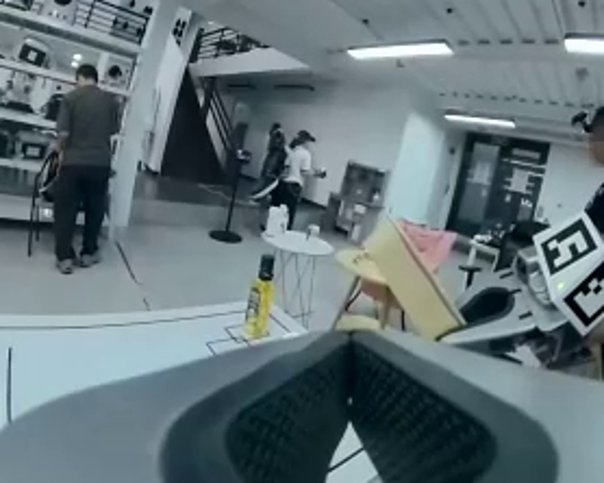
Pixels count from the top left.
Along the camera's viewing axis, the container at pixel (403, 275) is 0.35 m out.
From where the picture was taken, the point at (174, 290) is about 2.57 m away.
The range from the camera to the point at (277, 11) is 3.30 m.
The point at (394, 442) has a depth from the camera of 0.10 m.
The point at (537, 44) and the container at pixel (403, 275) are 3.43 m apart.
The depth at the point at (335, 135) is 5.05 m.
